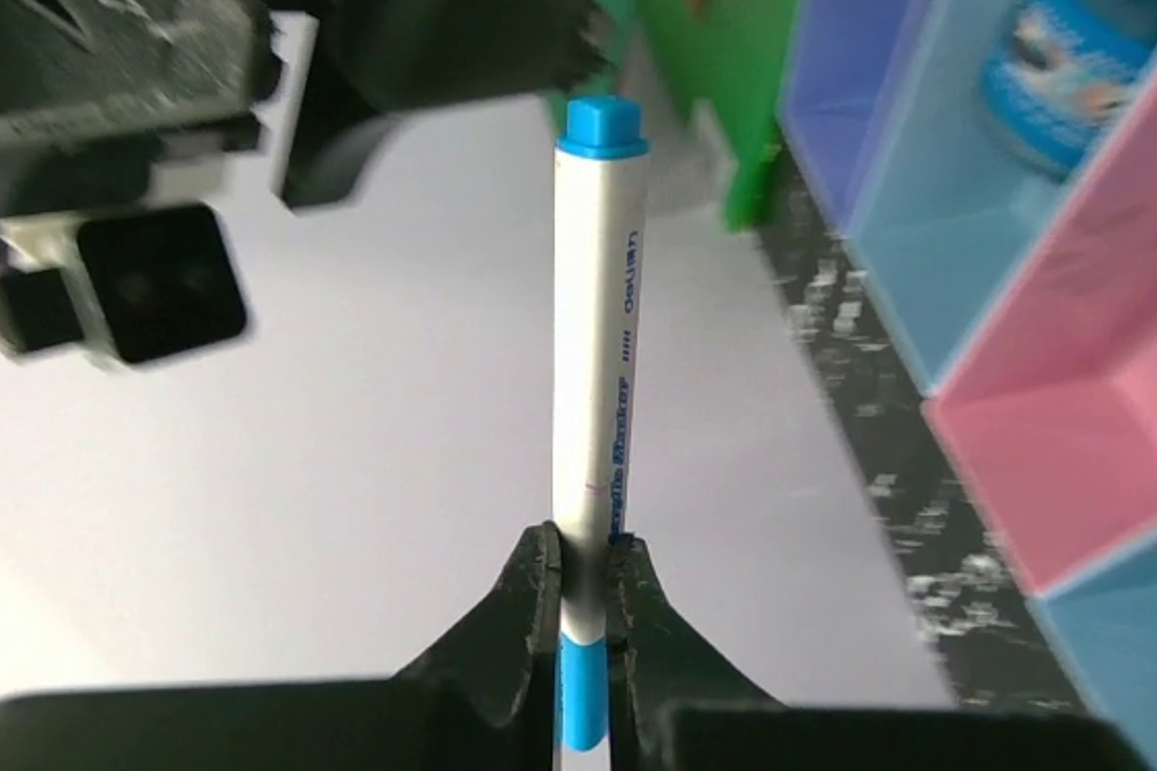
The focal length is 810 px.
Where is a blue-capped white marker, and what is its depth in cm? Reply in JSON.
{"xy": [605, 149], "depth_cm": 10.7}
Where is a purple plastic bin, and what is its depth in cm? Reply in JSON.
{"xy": [865, 1], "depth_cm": 30.2}
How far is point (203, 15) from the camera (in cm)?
9.7
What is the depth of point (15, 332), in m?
0.203
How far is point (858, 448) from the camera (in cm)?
52.9
